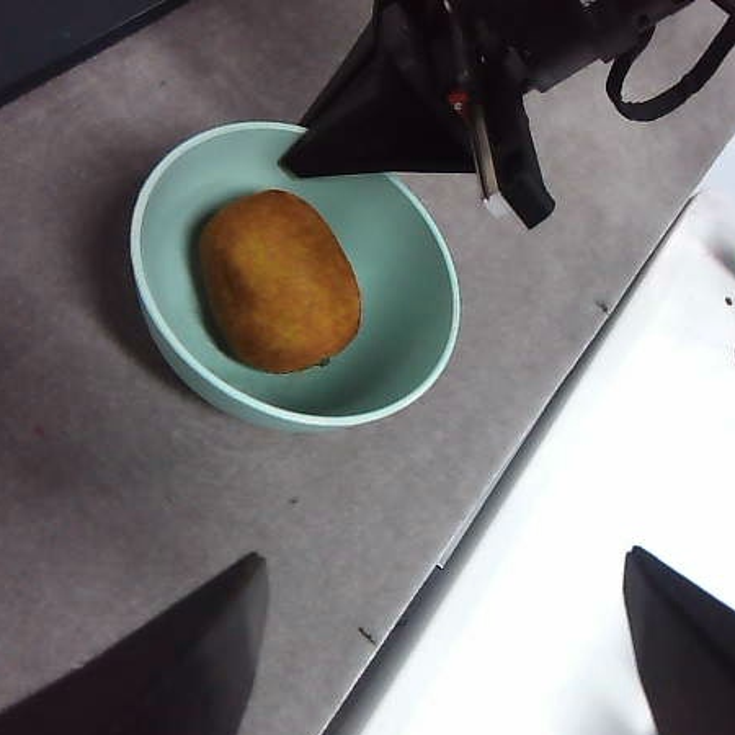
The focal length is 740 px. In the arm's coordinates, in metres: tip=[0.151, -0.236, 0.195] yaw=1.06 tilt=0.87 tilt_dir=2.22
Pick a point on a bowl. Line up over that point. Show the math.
Bowl: pixel (394, 245)
Going straight down, the gripper lands at: (246, 658)
Offset right in the image ≈ 0.035 m
Offset up in the image ≈ 0.160 m
Image right, in the arm's axes = (cos(yaw), sin(yaw)) = (cos(1.06), sin(1.06)) = (0.489, 0.872)
Image up, in the arm's axes = (-sin(yaw), cos(yaw)) = (-0.872, 0.489)
Move = offset right * image right + offset up * image up = 0.035 * (0.489, 0.872) + 0.160 * (-0.872, 0.489) = (-0.122, 0.109) m
New position = tip + move = (0.151, -0.236) + (-0.122, 0.109) = (0.029, -0.127) m
Distance to move = sqrt((-0.122)^2 + 0.109^2) = 0.164 m
Lined up already (within 0.02 m)? 0.164 >= 0.02, so no
